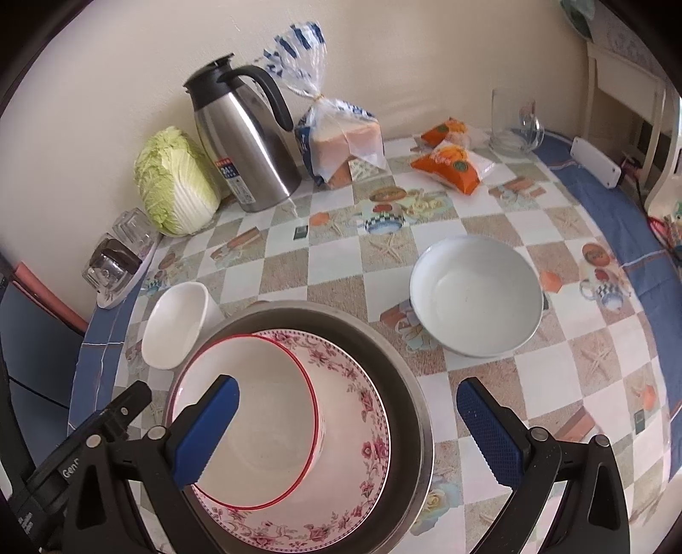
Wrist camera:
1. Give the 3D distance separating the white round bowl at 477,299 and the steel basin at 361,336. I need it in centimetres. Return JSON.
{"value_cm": 11.9}
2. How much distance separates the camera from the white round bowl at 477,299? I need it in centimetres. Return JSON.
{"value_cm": 22.2}
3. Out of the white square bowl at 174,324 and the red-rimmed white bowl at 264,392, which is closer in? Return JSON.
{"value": "red-rimmed white bowl"}
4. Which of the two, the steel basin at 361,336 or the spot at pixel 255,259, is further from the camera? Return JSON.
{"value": "spot at pixel 255,259"}
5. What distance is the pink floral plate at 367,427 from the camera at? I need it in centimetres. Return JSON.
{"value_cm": 17.1}
